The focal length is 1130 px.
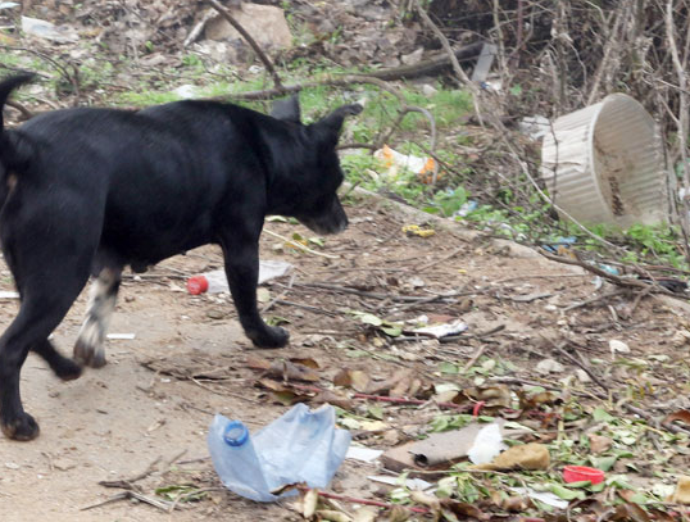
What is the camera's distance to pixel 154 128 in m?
4.34

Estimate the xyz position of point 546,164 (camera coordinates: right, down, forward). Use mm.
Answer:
(1254, -597, 6951)

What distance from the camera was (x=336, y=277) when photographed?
241 inches

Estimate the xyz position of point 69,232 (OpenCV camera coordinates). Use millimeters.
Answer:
(-932, -96, 3825)

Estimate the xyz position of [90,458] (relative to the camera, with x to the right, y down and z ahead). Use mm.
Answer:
(-841, 651, 3761)

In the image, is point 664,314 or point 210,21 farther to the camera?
point 210,21

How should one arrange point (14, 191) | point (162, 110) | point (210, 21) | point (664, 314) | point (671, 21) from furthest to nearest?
point (210, 21), point (671, 21), point (664, 314), point (162, 110), point (14, 191)

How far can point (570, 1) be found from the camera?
8.95 meters

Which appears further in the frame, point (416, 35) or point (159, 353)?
point (416, 35)

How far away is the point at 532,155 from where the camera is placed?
7.68m

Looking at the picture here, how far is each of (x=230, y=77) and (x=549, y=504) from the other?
6671 millimetres

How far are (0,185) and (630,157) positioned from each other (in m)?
4.70

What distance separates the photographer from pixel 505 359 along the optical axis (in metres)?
5.08

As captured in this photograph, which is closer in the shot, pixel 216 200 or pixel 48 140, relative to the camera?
pixel 48 140

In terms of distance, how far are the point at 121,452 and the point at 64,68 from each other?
5563 mm

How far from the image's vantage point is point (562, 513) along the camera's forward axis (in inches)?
142

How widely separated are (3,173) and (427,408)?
72.2 inches

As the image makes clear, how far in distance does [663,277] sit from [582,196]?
3.35 feet

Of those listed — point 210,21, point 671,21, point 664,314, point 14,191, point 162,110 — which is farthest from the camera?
point 210,21

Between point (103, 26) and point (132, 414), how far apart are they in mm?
7313

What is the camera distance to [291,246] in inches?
261

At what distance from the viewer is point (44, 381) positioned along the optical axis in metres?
4.37

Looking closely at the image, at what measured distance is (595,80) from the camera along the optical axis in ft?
26.3
